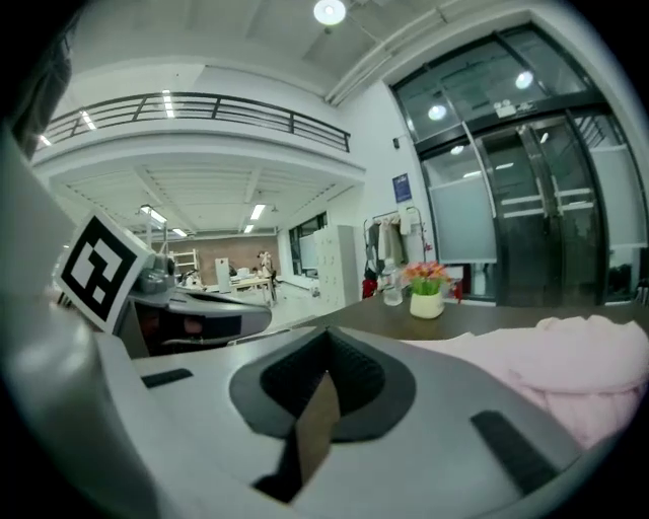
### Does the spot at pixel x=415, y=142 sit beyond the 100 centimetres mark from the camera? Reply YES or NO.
YES.

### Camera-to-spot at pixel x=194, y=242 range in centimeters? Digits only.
525

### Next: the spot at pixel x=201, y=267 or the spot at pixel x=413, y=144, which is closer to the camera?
spot at pixel x=413, y=144

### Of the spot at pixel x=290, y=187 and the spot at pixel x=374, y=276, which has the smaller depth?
spot at pixel x=374, y=276

